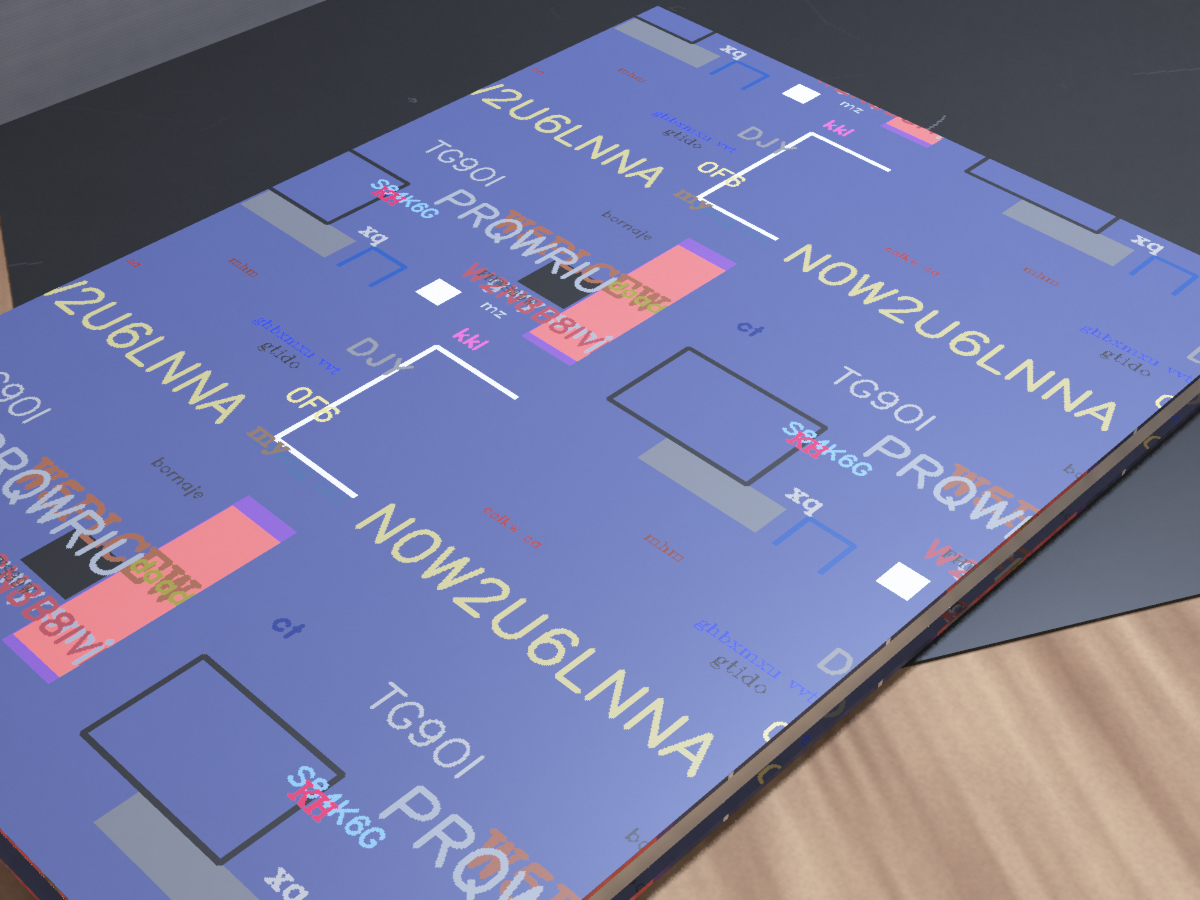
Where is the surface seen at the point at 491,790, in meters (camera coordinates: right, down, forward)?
(-0.013, 0.040, 0.212)

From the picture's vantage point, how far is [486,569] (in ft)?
0.79

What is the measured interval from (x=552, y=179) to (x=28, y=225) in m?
0.09

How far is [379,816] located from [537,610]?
0.04 meters

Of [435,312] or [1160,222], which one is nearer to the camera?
[435,312]

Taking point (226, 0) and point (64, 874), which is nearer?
point (64, 874)

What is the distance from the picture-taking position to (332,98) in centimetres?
35.0

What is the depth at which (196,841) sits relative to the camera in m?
0.20

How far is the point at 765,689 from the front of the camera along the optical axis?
225 millimetres

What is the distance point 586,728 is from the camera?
21.9 centimetres

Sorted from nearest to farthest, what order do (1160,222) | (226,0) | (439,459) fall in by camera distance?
(439,459) < (1160,222) < (226,0)

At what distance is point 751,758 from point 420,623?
0.151 ft

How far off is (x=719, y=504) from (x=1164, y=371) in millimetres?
77

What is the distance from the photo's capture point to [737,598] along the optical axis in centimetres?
23.7

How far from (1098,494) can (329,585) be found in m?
0.11

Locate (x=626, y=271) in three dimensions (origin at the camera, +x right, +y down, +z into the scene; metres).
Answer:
(0.004, -0.029, 0.292)

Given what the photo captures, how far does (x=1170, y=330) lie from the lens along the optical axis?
28.4 cm

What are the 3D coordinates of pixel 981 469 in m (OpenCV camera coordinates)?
(0.054, 0.003, 0.258)

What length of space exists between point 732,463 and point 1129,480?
6.2 cm

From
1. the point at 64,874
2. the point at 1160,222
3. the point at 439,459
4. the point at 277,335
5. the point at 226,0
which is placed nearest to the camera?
the point at 64,874

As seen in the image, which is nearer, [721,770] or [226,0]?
[721,770]

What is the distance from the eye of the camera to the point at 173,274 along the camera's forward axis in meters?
0.29

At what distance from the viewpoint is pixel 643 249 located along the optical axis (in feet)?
0.97
